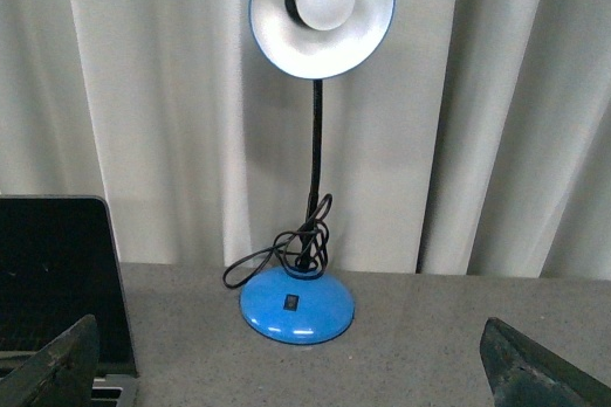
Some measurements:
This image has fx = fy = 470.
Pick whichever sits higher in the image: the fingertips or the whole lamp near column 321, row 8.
The whole lamp near column 321, row 8 is higher in the image.
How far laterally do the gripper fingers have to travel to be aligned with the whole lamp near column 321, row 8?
Roughly 2.1 inches to the right for the whole lamp near column 321, row 8.
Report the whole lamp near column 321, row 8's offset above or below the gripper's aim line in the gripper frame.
The TCP, moving up or down in the end effector's frame to center on the whole lamp near column 321, row 8, needs to go 1.3 inches up.
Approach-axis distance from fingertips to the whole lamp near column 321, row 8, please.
Around 13.1 inches to go.
